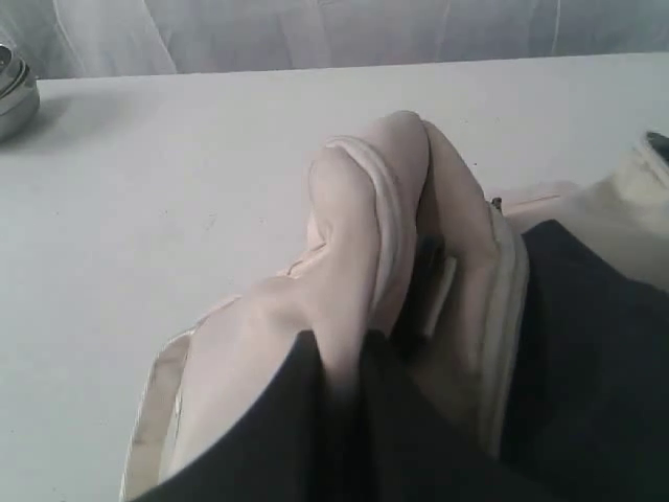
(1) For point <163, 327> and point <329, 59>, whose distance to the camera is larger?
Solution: point <329, 59>
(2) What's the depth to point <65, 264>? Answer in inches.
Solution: 20 inches
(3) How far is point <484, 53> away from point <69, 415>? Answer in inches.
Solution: 25 inches
